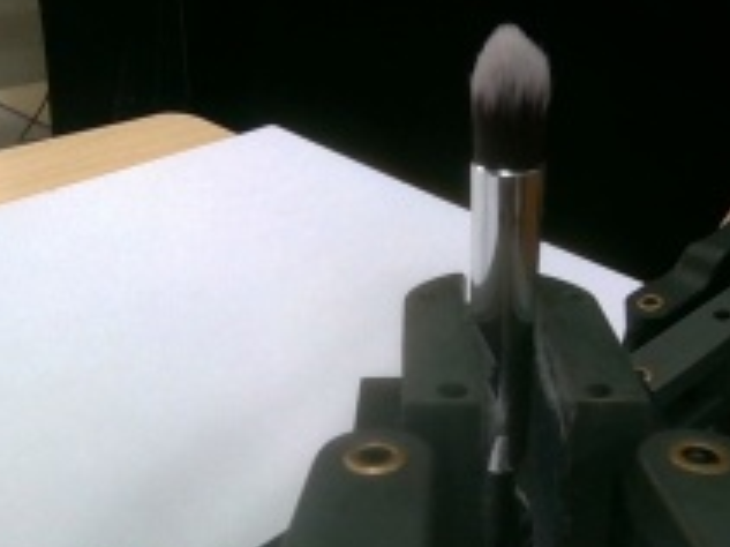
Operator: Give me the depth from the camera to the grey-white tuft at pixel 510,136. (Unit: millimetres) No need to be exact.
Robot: 83 millimetres
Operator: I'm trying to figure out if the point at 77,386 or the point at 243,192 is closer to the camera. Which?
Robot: The point at 77,386
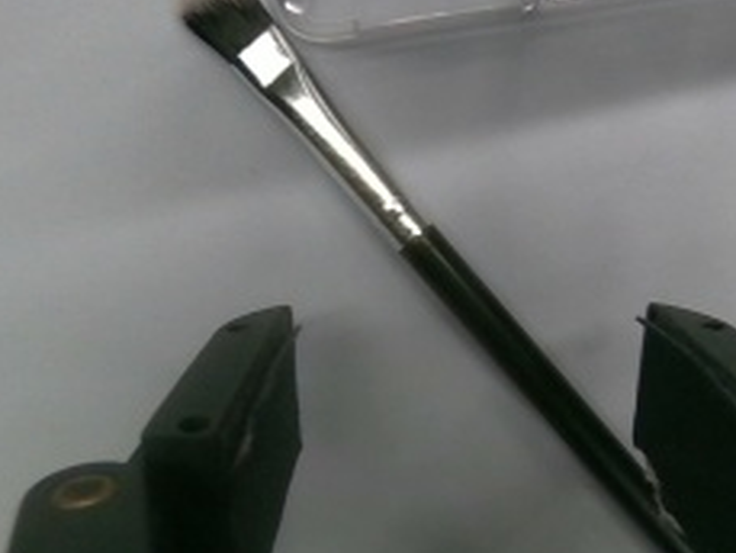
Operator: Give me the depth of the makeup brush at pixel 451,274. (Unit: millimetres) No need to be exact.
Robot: 118 millimetres
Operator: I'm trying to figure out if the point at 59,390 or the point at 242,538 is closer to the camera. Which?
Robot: The point at 242,538
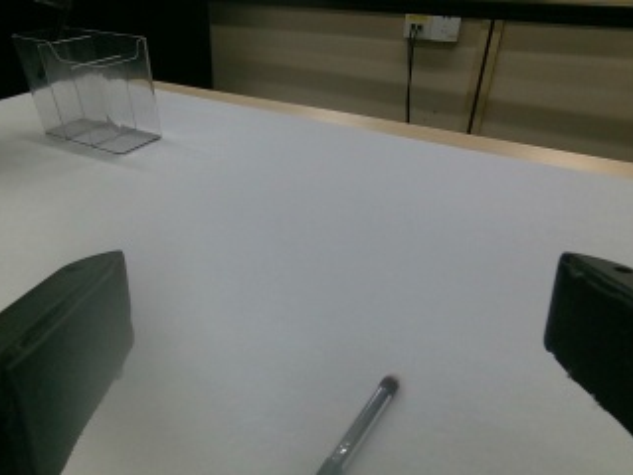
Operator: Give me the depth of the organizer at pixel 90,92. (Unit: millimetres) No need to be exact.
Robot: 388 millimetres
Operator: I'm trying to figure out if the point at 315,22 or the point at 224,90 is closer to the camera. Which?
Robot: The point at 315,22
